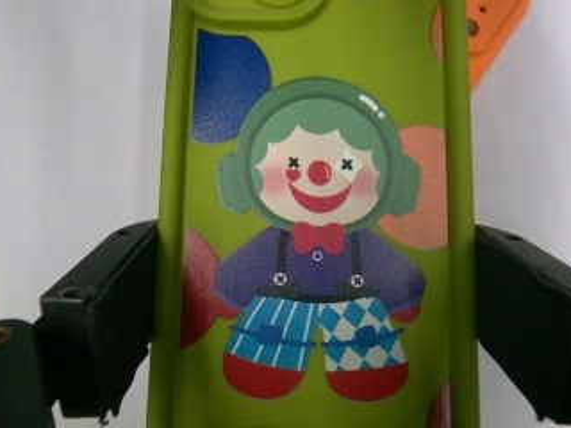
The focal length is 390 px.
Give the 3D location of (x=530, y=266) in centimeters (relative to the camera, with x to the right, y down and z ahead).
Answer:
(4.2, 0.9, 6.7)

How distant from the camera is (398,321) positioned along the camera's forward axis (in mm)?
80

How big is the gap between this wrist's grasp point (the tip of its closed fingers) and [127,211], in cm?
7.9

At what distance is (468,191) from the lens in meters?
0.083

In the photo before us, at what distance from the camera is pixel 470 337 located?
0.079m

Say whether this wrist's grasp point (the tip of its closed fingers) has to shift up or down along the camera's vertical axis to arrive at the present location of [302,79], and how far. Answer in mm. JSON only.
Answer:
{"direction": "up", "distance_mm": 36}

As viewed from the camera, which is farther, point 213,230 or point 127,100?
point 127,100

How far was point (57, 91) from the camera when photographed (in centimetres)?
15.7

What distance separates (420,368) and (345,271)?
2.5 cm

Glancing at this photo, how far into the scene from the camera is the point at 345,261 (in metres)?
0.081

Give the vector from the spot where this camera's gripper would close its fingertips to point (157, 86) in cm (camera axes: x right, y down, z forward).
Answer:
(-5.8, -6.0, 4.7)

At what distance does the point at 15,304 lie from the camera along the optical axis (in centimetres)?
14.4

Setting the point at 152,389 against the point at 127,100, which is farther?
the point at 127,100

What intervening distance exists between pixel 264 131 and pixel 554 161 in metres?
0.144

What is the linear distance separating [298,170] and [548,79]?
151 millimetres

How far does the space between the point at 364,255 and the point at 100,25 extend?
0.504 feet

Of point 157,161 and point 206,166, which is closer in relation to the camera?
point 206,166

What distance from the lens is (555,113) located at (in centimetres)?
16.9

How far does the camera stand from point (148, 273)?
0.078 meters

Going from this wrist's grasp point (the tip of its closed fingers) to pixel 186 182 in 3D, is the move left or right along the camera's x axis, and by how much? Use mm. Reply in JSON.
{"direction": "left", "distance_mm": 27}

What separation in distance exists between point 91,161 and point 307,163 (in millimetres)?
110

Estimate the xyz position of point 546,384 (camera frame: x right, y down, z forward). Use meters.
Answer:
(0.042, 0.028, 0.064)

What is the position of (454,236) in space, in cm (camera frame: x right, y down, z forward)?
(3.5, 0.5, 8.2)

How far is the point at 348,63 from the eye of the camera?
0.086 m

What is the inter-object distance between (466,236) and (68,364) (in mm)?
77
